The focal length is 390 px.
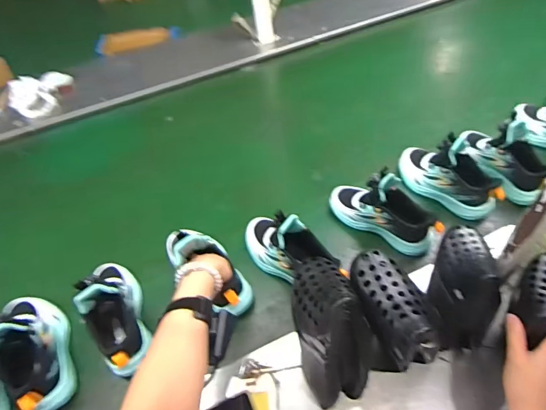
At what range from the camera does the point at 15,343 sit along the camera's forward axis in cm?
62.2

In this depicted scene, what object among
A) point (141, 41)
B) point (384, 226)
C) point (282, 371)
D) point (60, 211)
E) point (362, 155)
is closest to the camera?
point (282, 371)

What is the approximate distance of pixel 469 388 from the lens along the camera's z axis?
0.541 m

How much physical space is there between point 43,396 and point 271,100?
845 millimetres

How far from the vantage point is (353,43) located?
1.052 meters

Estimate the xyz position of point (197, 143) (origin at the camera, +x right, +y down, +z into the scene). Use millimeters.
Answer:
(-200, -165, 1060)

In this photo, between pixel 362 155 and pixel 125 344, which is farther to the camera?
pixel 362 155

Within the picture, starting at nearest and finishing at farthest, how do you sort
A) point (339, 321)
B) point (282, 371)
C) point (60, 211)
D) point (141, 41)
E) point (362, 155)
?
point (339, 321), point (282, 371), point (60, 211), point (362, 155), point (141, 41)

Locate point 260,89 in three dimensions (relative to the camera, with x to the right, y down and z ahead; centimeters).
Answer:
(-3.3, -32.5, 111.0)

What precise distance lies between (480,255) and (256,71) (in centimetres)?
82.2

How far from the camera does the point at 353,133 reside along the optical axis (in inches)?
41.30

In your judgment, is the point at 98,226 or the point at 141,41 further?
the point at 141,41

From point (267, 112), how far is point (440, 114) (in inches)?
18.13

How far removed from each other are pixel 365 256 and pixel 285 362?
0.831 feet

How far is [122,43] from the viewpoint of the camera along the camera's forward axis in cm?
166.9

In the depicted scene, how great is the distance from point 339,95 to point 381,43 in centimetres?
16.6

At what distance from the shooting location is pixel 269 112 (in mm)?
1106

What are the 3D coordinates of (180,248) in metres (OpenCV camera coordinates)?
(-0.143, 0.069, 0.617)

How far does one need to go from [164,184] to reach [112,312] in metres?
0.435

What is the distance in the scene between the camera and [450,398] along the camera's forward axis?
0.533 meters

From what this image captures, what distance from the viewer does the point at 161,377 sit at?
1.295 ft

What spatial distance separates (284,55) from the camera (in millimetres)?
1154

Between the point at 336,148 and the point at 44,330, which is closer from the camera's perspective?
the point at 44,330
